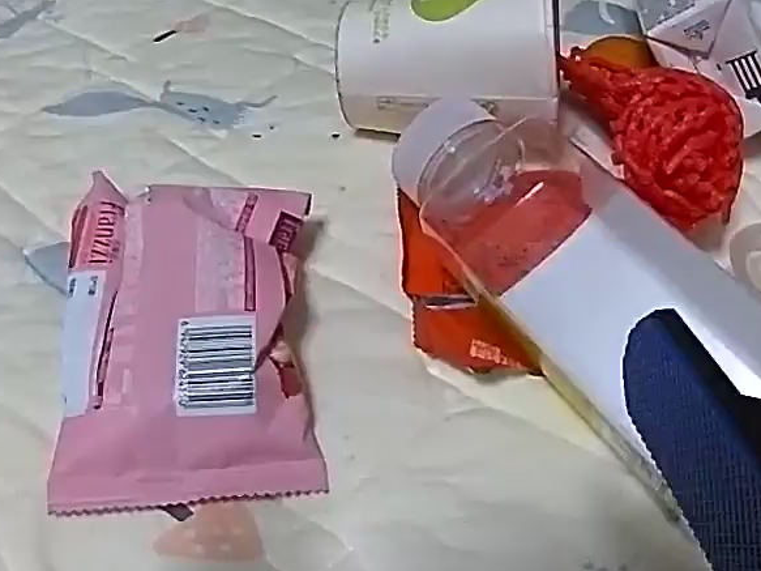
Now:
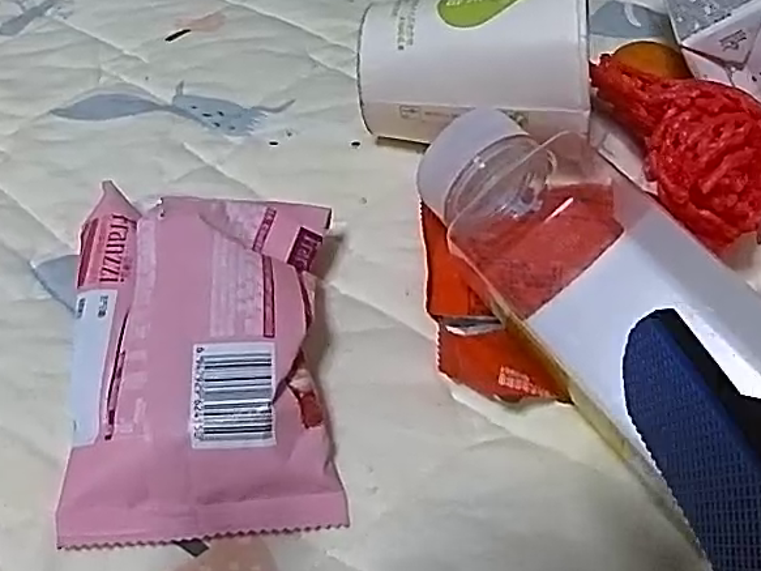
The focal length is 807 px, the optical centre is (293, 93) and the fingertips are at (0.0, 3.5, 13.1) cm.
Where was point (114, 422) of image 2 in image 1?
[103, 393]
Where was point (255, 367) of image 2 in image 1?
[236, 339]
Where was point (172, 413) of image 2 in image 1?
[158, 384]
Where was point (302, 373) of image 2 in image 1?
[281, 345]
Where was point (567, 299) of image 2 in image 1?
[538, 278]
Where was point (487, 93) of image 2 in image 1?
[458, 83]
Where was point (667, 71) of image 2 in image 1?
[635, 61]
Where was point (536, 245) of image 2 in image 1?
[508, 227]
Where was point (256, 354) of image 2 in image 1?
[237, 327]
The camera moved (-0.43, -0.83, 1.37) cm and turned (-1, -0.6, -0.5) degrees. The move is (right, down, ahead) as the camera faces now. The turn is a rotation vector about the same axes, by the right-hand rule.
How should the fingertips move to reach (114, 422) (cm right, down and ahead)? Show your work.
Match in image 1: (103, 393)
Lens distortion: too large to triangulate
Estimated depth ≈ 20.4 cm
Right of the camera ≈ -4.9 cm
Down from the camera ≈ 9.0 cm
Offset = (right, down, depth) - fingertips = (-4.9, 9.0, 20.4) - (0.0, 3.5, 13.1) = (-4.9, 5.5, 7.3) cm
Between the fingers? no
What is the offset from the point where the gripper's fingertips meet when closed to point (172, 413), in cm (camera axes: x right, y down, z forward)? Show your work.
Match in image 1: (158, 384)
Lens distortion: too large to triangulate
Estimated depth ≈ 20.1 cm
Right of the camera ≈ -3.2 cm
Down from the camera ≈ 8.5 cm
Offset = (right, down, depth) - fingertips = (-3.2, 8.5, 20.1) - (0.0, 3.5, 13.1) = (-3.2, 5.0, 7.0) cm
Between the fingers? no
